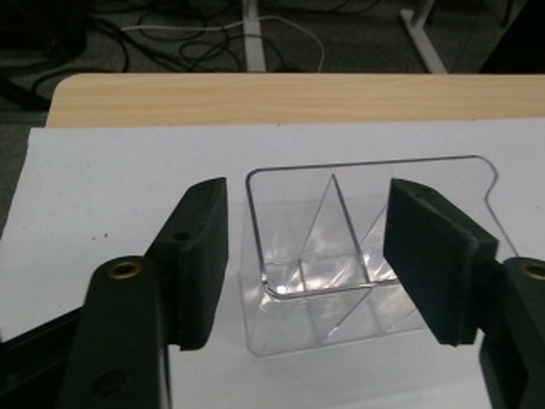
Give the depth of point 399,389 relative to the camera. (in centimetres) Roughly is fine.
It's roughly 22 centimetres from the lens.
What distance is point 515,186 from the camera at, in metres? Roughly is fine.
The depth is 0.32 metres.
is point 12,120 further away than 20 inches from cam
yes
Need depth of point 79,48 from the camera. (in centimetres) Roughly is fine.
Looks like 134 centimetres.
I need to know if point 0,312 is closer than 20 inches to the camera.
yes
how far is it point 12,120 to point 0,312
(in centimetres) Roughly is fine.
Approximately 117 centimetres.
